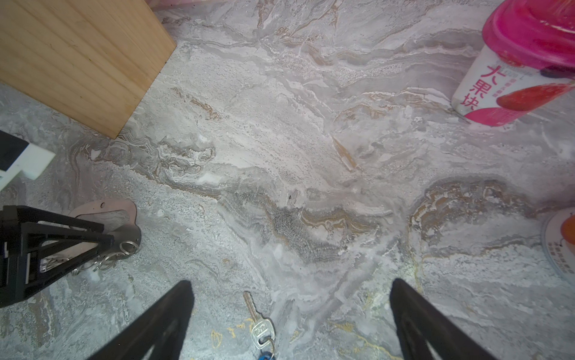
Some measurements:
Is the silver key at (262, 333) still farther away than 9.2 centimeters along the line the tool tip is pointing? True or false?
False.

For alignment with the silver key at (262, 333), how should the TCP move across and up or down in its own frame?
Left 2.7 centimeters, down 15.0 centimeters.

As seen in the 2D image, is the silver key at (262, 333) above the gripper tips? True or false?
False.

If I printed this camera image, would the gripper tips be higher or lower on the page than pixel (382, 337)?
Higher.

